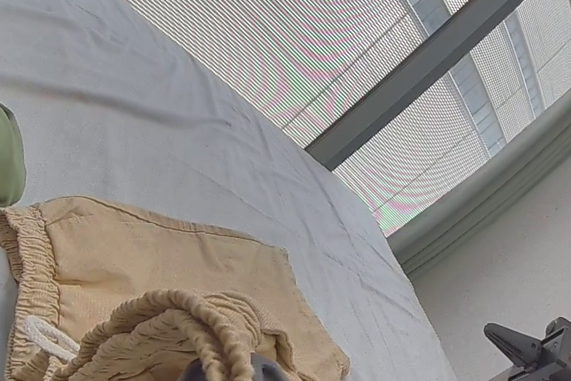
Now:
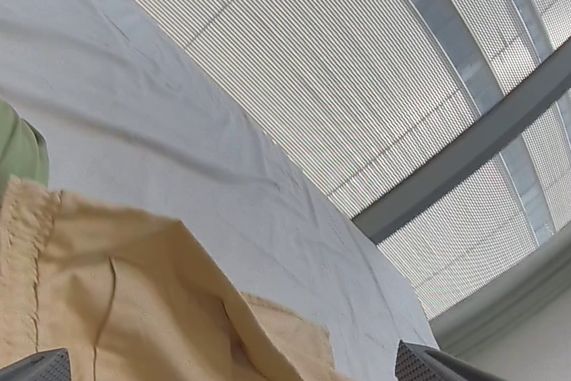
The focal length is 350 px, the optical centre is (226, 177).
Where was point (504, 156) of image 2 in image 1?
[454, 76]
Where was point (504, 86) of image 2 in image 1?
[451, 7]
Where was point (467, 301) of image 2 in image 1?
[425, 214]
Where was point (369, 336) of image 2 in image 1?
[327, 254]
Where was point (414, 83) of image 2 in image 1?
[363, 8]
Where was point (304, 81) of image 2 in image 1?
[251, 14]
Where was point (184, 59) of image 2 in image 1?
[129, 6]
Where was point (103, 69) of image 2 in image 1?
[52, 32]
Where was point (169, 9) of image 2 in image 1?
out of view
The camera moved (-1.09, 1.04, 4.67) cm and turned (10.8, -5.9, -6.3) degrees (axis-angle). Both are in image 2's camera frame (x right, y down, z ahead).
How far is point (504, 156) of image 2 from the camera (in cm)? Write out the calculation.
In image 1: (454, 76)
Lens distortion: too large to triangulate
Depth ≈ 123.1 cm
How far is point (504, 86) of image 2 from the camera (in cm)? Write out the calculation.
In image 1: (451, 7)
Lens distortion: too large to triangulate
Depth ≈ 119.7 cm
